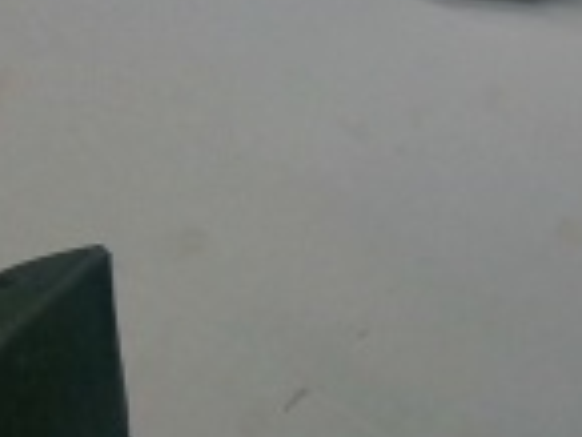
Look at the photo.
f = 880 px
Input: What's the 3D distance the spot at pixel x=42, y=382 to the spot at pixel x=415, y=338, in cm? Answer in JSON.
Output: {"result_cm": 11.1}
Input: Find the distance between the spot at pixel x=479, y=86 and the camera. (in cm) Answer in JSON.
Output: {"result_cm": 21.8}
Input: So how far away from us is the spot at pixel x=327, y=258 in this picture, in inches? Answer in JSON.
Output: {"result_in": 7.8}
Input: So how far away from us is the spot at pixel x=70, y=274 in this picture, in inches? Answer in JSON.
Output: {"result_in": 3.4}
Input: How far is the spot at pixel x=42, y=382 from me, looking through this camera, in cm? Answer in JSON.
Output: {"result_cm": 8.1}
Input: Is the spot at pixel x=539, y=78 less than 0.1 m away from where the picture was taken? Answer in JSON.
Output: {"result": false}
